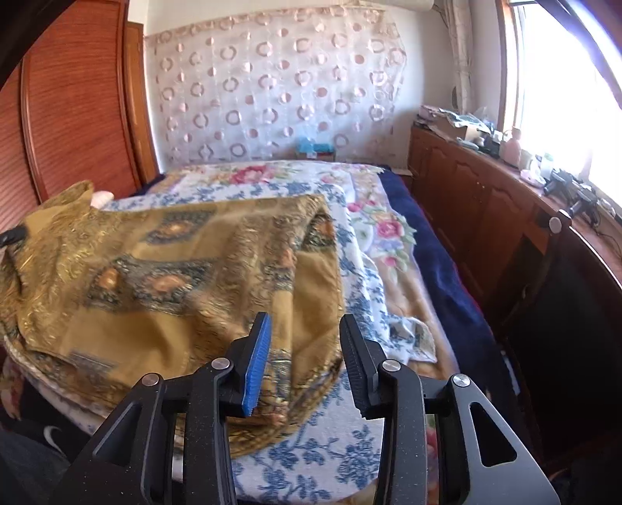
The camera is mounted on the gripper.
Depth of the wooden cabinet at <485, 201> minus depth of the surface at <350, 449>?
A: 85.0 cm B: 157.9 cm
A: 85.0 cm
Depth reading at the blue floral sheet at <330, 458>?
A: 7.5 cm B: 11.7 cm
B: 11.7 cm
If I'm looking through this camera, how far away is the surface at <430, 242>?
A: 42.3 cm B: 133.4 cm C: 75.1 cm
C: 75.1 cm
